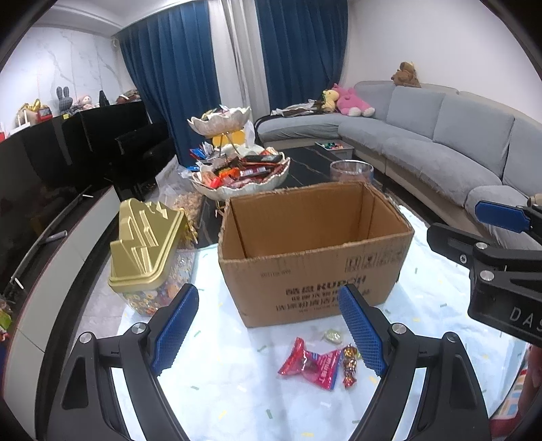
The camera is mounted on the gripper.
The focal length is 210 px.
Distance of point column 276, row 280 from the lens? I'd estimate 22.7 cm.
distance from camera to point column 256, row 113? That's 231.8 cm.
How far does the camera sit from point column 192, row 298? 10.8 cm, roughly.
which of point column 301, row 288 and point column 139, row 186 does the camera see from farther away That's point column 139, row 186.
